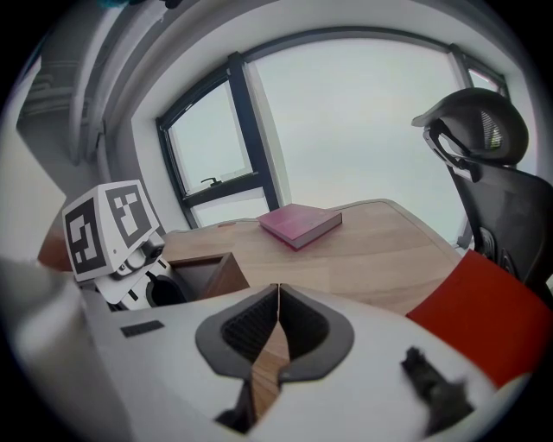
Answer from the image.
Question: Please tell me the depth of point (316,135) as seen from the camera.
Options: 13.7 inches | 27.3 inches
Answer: 27.3 inches

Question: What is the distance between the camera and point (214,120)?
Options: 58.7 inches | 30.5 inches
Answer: 30.5 inches

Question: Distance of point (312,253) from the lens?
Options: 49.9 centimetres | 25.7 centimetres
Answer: 25.7 centimetres

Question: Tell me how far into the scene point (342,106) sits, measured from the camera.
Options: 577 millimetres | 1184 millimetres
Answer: 577 millimetres

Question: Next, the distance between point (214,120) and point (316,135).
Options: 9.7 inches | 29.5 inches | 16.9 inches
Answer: 29.5 inches

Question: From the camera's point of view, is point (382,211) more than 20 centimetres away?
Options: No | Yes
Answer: Yes

